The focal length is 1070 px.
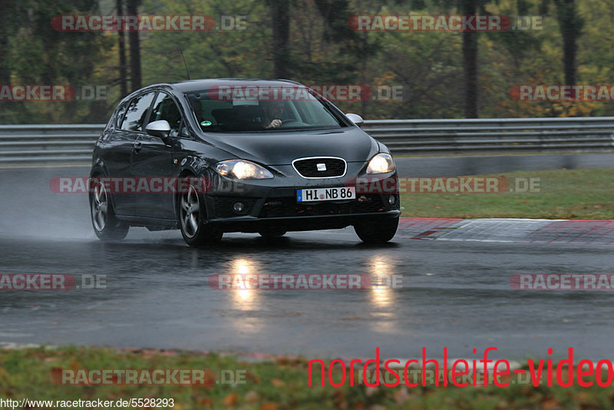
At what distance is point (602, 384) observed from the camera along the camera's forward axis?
203 inches

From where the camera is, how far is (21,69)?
125ft

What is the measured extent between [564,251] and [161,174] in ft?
14.3

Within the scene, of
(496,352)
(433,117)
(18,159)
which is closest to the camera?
(496,352)

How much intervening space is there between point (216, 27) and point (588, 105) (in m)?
19.0

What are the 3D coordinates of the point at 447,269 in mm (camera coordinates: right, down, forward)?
(1256, 575, 9617)

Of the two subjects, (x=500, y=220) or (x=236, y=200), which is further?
(x=500, y=220)

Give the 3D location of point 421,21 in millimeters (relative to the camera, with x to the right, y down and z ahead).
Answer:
(4954, -7936, 46312)

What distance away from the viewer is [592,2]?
62281mm

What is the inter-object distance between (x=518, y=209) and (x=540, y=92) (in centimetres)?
3597

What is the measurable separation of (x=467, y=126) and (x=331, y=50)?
76.9 feet

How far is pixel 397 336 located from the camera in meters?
6.62

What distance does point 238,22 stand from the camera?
52.5m

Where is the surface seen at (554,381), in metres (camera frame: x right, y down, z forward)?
(1.21, 0.86, 5.23)

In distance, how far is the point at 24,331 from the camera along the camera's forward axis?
711cm

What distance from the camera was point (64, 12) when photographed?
37.6 m

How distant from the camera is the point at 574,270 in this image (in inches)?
373

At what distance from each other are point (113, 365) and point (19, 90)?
35218 millimetres

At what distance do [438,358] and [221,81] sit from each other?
707cm

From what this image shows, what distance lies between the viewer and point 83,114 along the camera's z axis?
152 feet

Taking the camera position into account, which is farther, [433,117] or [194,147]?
[433,117]

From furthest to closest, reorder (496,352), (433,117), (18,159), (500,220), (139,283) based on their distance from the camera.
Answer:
1. (433,117)
2. (18,159)
3. (500,220)
4. (139,283)
5. (496,352)

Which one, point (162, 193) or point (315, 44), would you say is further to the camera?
point (315, 44)
